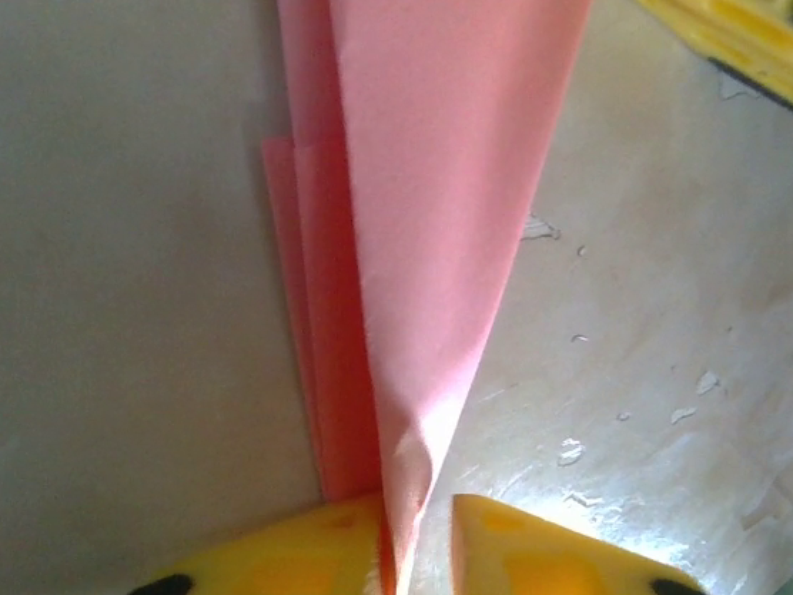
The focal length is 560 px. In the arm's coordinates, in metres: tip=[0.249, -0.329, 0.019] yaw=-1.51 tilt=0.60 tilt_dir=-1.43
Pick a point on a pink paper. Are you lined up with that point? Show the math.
Pink paper: at (430, 72)
Going straight down, the gripper lands at: (420, 520)
Offset right in the image ≈ 0.002 m
Offset up in the image ≈ 0.069 m
Image right, in the arm's axes = (cos(yaw), sin(yaw)) = (cos(-1.51), sin(-1.51)) = (0.061, -0.998)
Image up, in the arm's axes = (-sin(yaw), cos(yaw)) = (0.998, 0.061)
Move = offset right × image right + offset up × image up = 0.002 × (0.061, -0.998) + 0.069 × (0.998, 0.061) = (0.069, 0.002) m
Goal = tip + move = (0.249, -0.329) + (0.069, 0.002) = (0.318, -0.327) m
Distance to move = √(0.069² + 0.002²) = 0.069 m
Lined up (within 0.02 m)? 0.069 ≥ 0.02, so no
